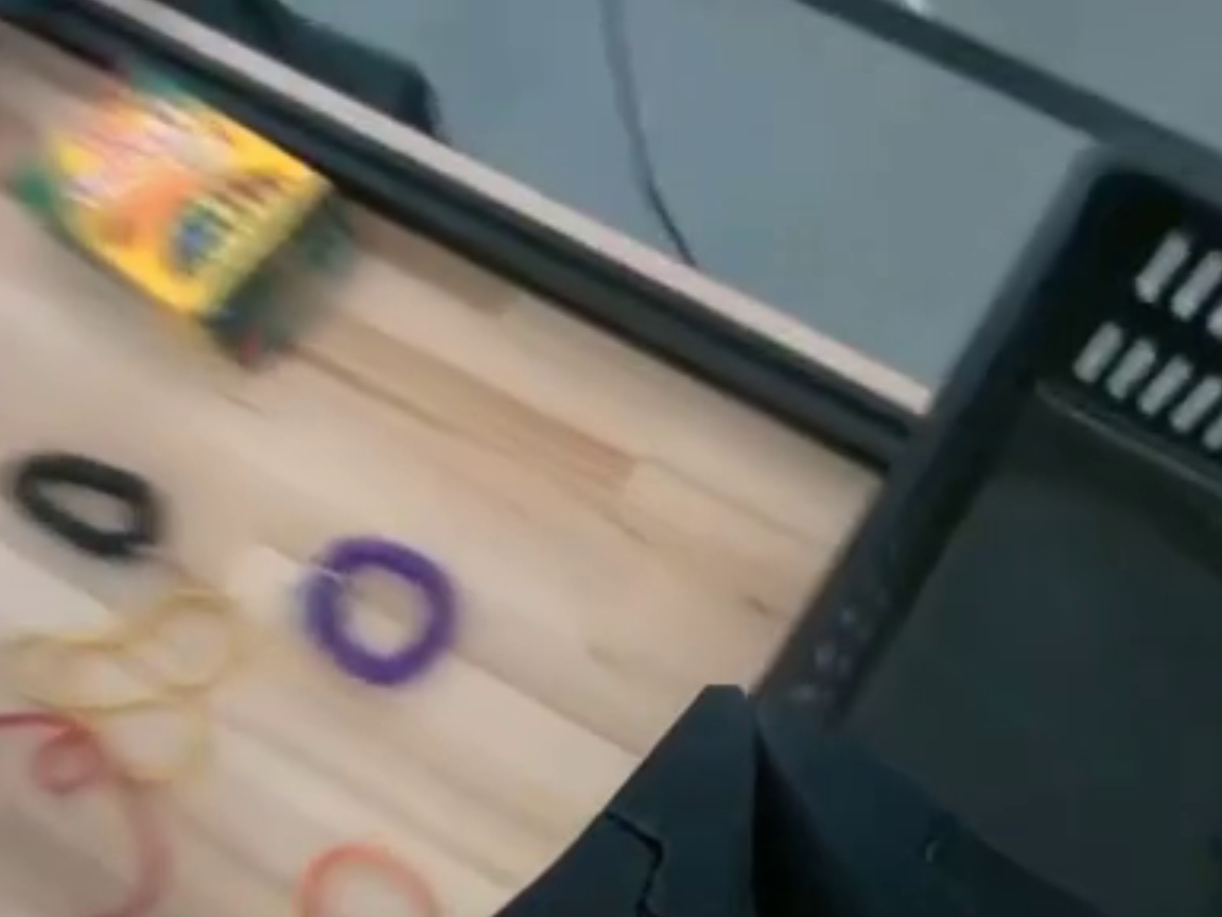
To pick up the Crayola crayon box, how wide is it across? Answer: 10.5 centimetres
